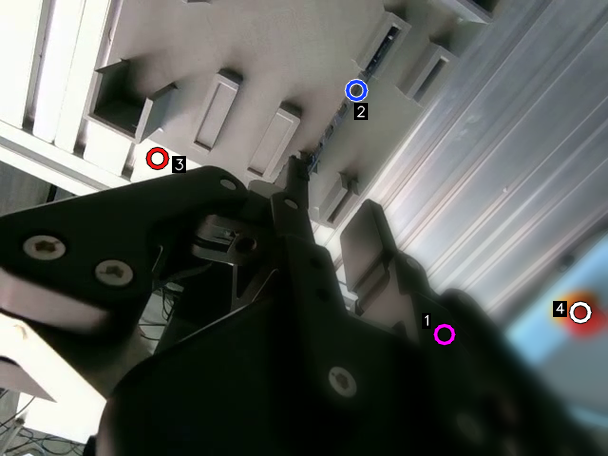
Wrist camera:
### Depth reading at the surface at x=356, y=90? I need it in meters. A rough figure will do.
0.25 m

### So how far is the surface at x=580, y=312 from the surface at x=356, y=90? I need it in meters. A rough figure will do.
0.25 m

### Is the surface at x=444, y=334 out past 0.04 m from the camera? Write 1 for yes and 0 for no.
1

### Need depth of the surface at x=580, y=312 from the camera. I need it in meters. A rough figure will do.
0.30 m

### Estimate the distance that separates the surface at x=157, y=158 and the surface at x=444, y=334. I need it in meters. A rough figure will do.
0.27 m

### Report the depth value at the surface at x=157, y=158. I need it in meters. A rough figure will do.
0.30 m

